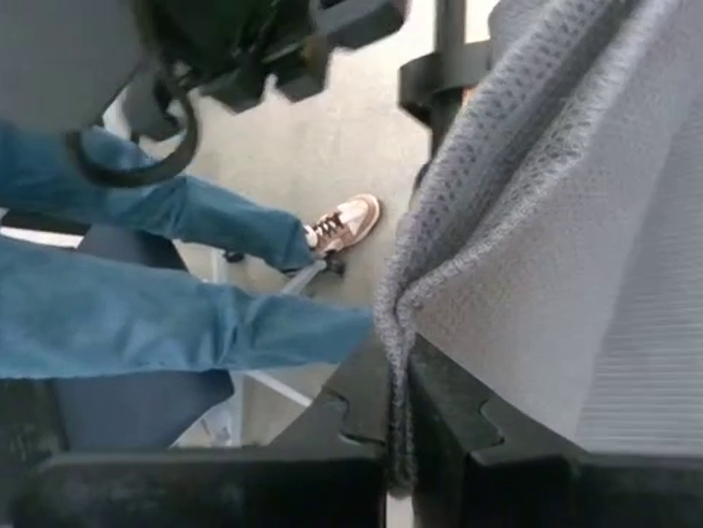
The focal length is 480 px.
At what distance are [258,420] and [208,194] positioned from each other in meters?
0.69

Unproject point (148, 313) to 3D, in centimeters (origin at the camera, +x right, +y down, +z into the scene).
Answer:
(-32.9, 8.0, 76.6)

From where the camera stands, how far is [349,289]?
1248mm

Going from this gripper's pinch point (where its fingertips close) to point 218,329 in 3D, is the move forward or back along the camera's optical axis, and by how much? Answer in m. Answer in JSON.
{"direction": "forward", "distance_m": 0.751}

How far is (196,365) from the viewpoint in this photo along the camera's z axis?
0.85m

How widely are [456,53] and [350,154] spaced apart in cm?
103.9

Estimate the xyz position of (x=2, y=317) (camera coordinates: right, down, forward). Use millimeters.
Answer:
(-457, 70, 613)

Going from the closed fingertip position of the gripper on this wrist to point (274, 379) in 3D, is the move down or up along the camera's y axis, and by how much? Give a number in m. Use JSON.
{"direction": "down", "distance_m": 0.281}

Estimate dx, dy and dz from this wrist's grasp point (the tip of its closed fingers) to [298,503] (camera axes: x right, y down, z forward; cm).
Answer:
(-1.4, -0.1, -7.3)

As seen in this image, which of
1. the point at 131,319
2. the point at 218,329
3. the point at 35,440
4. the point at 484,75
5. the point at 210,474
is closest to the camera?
the point at 210,474

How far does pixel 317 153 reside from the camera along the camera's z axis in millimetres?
1365

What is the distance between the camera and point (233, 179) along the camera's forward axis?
156.5cm

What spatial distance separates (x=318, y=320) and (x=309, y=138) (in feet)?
2.08

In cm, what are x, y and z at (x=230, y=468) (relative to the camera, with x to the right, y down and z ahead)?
(-0.9, 1.5, 3.5)

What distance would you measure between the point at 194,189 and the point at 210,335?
1.068 feet

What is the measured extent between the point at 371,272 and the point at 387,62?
0.56 metres

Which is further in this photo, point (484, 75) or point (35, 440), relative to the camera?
point (35, 440)

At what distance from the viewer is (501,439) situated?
60 mm

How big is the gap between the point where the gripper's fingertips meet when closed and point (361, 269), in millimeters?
1125

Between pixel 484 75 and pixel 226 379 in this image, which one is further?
pixel 226 379

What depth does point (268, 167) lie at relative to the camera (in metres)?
1.47

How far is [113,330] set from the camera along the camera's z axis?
72.4 centimetres

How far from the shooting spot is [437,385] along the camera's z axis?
3.02 inches

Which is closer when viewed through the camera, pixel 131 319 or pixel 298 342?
pixel 131 319

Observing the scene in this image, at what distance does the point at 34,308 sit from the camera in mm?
643

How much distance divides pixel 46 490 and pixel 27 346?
0.74 meters

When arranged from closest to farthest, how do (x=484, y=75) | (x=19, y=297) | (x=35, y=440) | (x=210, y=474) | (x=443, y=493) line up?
(x=210, y=474)
(x=443, y=493)
(x=484, y=75)
(x=19, y=297)
(x=35, y=440)
